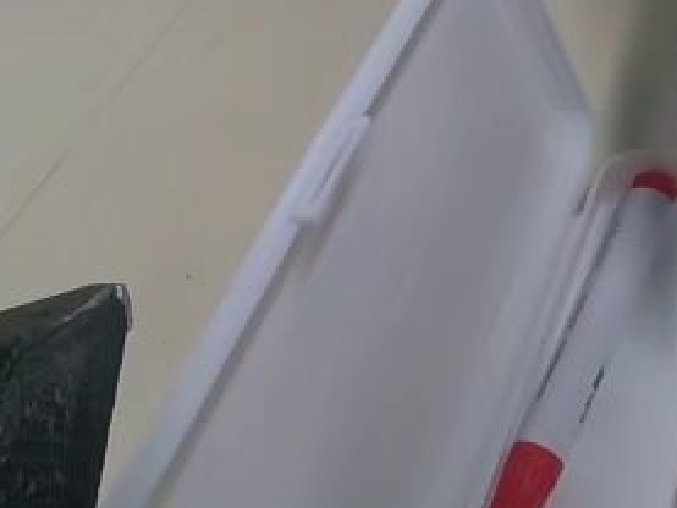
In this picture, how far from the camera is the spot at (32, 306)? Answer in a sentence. Its depth is about 9.5 cm.
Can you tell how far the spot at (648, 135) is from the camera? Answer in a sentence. It's 30.8 cm away.
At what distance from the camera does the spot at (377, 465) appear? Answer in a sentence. Its depth is about 21.3 cm.
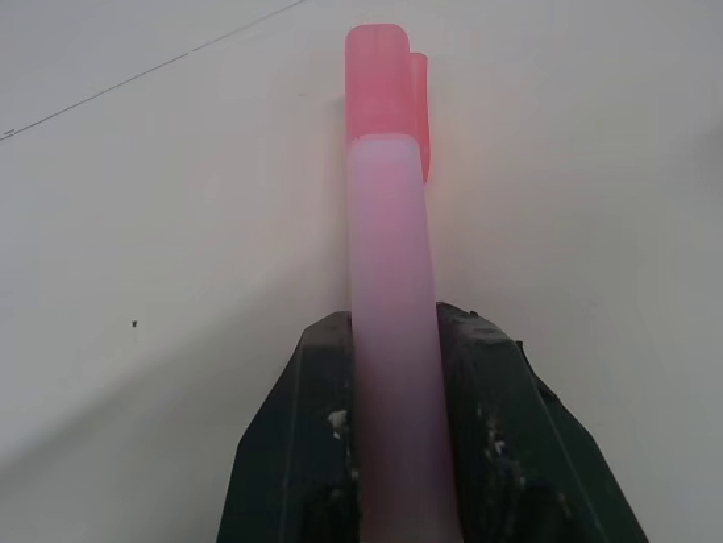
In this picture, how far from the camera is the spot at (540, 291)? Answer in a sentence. Its depth is about 11.5 cm.
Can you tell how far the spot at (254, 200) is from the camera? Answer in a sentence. It's 13.6 cm away.
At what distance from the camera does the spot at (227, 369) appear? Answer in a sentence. Its depth is about 11.1 cm.
